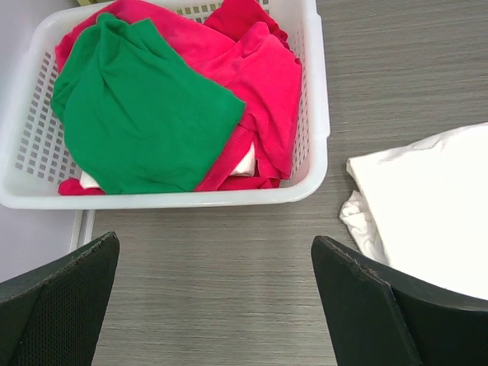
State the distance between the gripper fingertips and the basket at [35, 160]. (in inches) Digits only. 13
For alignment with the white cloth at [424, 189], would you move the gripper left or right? right
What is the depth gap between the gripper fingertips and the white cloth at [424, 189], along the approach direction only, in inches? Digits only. 5
